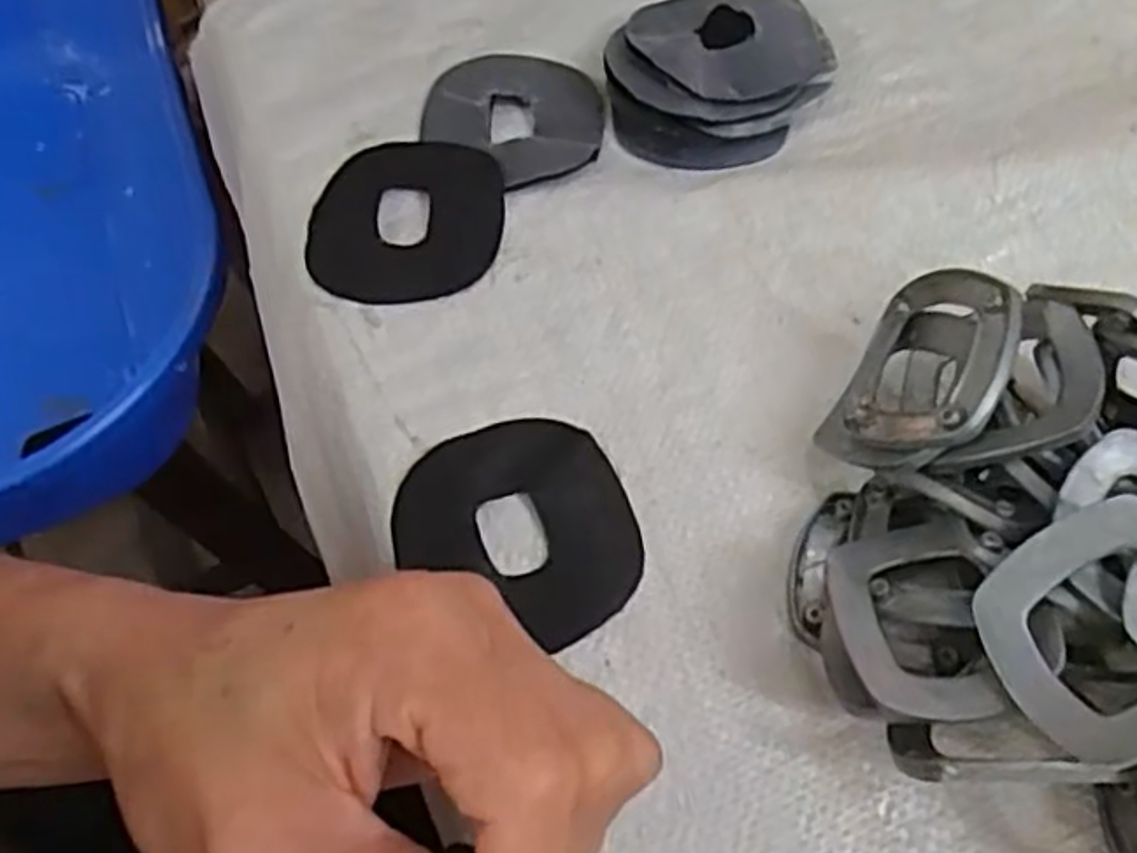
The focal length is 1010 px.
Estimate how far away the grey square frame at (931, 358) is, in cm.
32.3
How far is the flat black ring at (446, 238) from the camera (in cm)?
40.7
